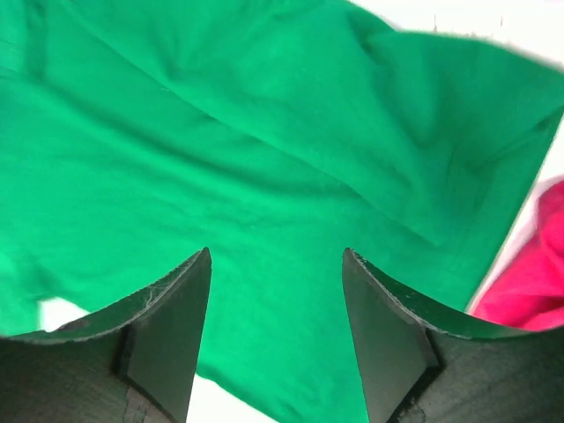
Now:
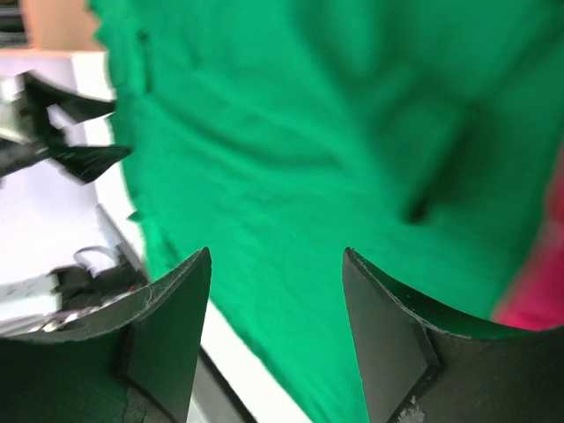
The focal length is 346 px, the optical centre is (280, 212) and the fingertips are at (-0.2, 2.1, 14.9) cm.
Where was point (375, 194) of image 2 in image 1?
[392, 220]
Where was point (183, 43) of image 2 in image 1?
[148, 44]
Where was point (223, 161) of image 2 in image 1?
[181, 179]
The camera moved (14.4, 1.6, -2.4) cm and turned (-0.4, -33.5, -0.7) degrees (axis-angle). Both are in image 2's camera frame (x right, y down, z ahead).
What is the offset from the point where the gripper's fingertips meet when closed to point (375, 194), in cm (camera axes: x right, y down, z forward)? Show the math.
Same point in image 1: (392, 220)
Lens distortion: small
Corrected for the turn = (392, 220) rotated by (0.4, 33.5, 0.7) degrees = (714, 225)
Disparity in x = 714 − 375 = 339 px
Pixels from centre = 714 − 280 = 434 px
Depth = (focal length × move right − pixels from centre × move ahead) / disparity = (346 × 14.4 − 434 × (-2.4)) / 339 = (4982.4 − (-1041.6)) / 339 = 6024 / 339 = 17.8 cm
Right of the camera = (x − centre x) × depth / focal length = (375 − 280) × 17.8 / 346 = 4.9 cm
Down from the camera = (y − centre y) × depth / focal length = (194 − 212) × 17.8 / 346 = -0.9 cm
From the fingertips = (right, down, depth) − fingertips = (4.9, -0.9, 17.8) − (-0.2, 2.1, 14.9) = (5.1, -3.0, 2.9) cm
Between the fingers? no
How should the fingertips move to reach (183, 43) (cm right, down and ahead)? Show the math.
Same point in image 1: (148, 44)
Lens distortion: small
Corrected for the turn = (148, 44) rotated by (0.4, 33.5, 0.7) degrees = (359, 48)
Disparity in x = 359 − 183 = 176 px
Pixels from centre = 359 − 280 = 79 px
Depth = (focal length × move right − pixels from centre × move ahead) / disparity = (346 × 14.4 − 79 × (-2.4)) / 176 = (4982.4 − (-189.6)) / 176 = 5172 / 176 = 29.4 cm
Right of the camera ≈ -8.3 cm
Down from the camera ≈ -14.5 cm
From the fingertips = (right, down, depth) − fingertips = (-8.3, -14.5, 29.4) − (-0.2, 2.1, 14.9) = (-8.1, -16.6, 14.5) cm
Between the fingers? no
